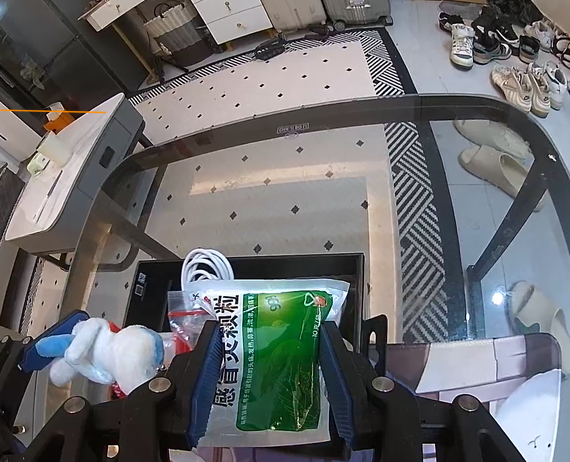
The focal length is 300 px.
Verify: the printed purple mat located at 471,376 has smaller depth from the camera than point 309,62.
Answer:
yes
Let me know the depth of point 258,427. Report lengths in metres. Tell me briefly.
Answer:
0.11 metres.
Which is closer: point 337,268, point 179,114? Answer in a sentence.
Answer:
Point 337,268 is closer.
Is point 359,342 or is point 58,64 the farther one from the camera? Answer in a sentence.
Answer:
That would be point 58,64.
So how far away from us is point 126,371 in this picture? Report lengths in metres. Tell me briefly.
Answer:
0.11 metres, roughly.
